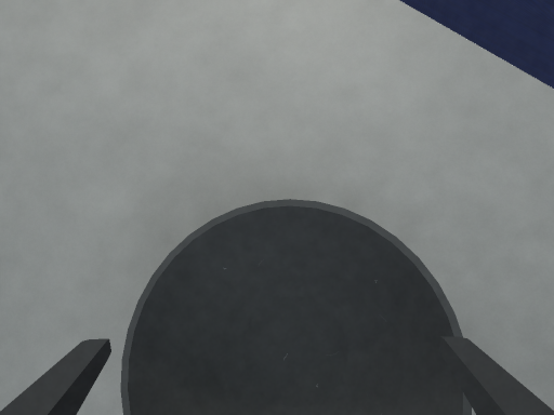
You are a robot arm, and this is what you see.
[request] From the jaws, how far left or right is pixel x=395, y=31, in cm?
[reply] 7.5 cm to the right, approximately.
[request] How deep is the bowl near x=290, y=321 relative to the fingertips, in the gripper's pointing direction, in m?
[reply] About 0.078 m, forward only.
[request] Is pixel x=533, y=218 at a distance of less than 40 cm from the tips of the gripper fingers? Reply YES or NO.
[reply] YES
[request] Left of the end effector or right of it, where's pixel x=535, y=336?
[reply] Pixel x=535, y=336? right.
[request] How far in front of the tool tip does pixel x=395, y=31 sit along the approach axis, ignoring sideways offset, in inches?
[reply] Estimated 6.3 in.
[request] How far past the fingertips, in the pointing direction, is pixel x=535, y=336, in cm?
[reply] Around 6.5 cm forward.
